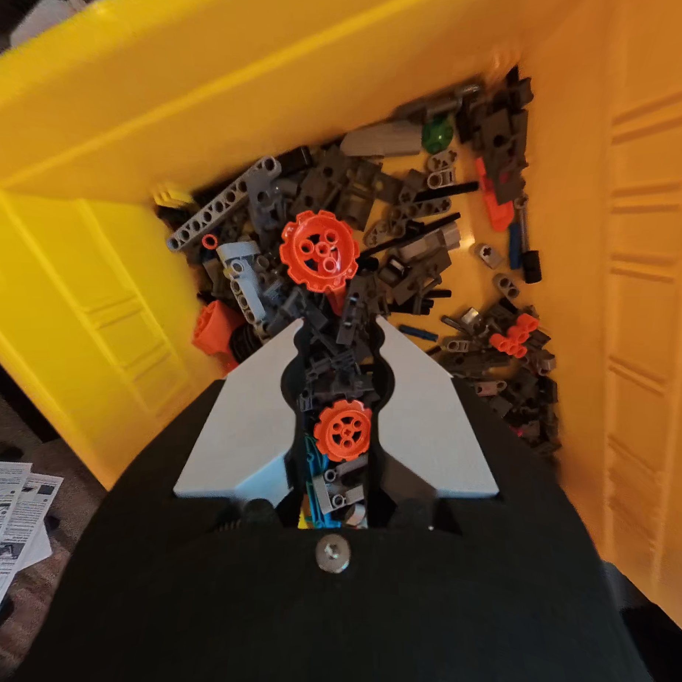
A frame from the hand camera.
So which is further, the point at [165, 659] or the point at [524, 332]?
point at [524, 332]
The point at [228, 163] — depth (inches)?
5.3
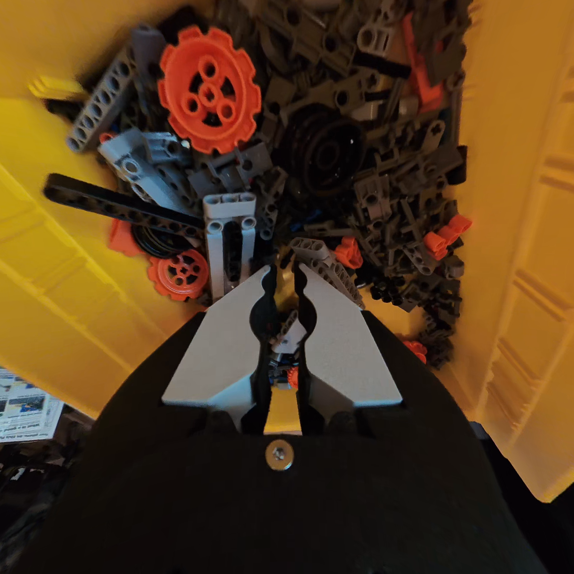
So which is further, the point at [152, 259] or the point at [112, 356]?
point at [152, 259]
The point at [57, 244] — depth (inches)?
4.4
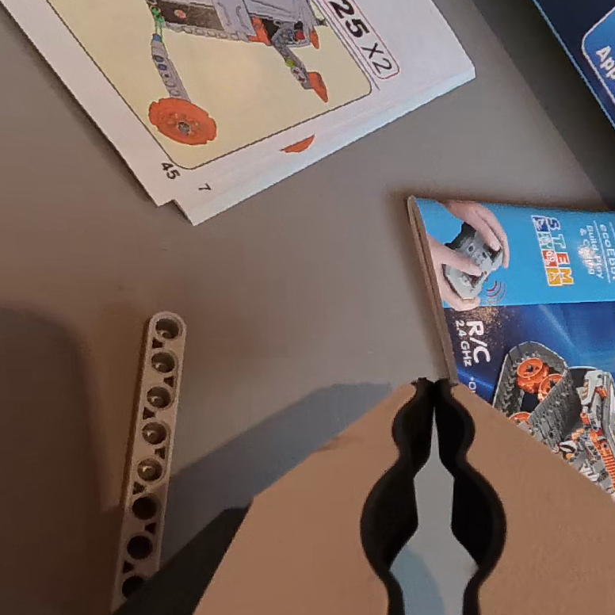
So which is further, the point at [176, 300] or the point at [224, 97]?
point at [224, 97]
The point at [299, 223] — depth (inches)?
7.4
